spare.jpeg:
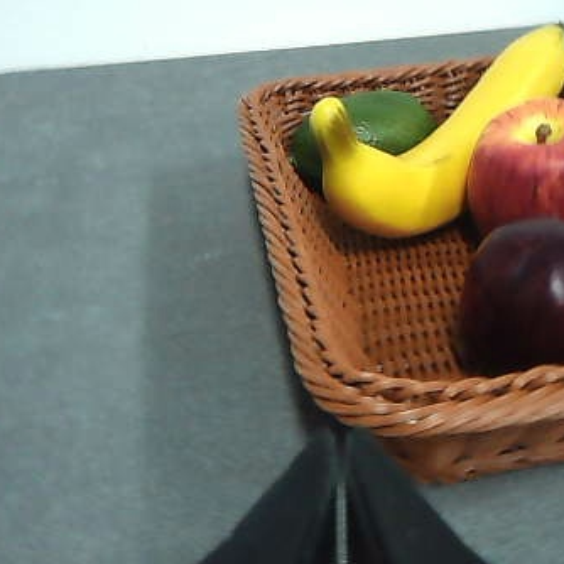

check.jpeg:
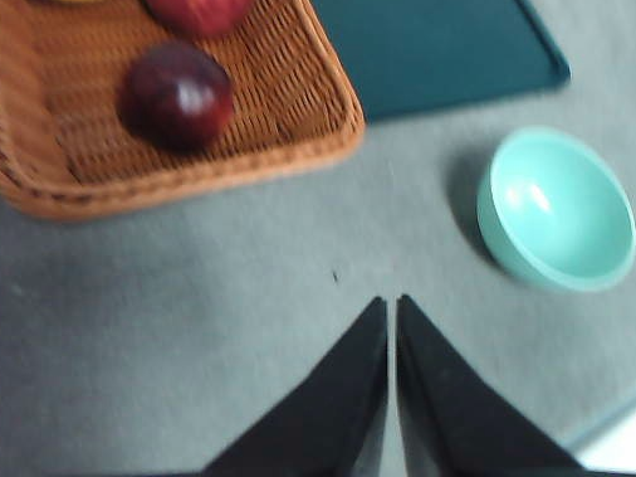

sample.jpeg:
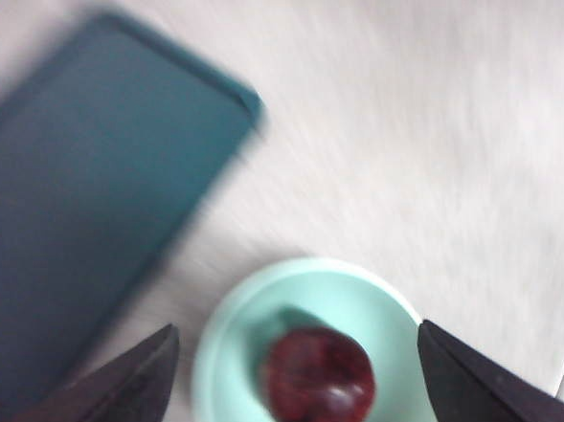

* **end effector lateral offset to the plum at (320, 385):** Right by 0.8 cm.
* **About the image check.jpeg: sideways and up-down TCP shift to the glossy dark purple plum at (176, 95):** Left by 11.7 cm; up by 0.3 cm.
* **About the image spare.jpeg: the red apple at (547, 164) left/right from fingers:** Right by 8.6 cm.
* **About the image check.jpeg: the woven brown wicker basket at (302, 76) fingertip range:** 27.8 cm.
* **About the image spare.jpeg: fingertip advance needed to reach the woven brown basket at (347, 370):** 9.3 cm.
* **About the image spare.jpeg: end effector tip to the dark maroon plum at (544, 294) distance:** 15.6 cm.
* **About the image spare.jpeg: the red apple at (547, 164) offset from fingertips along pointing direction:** 21.4 cm.
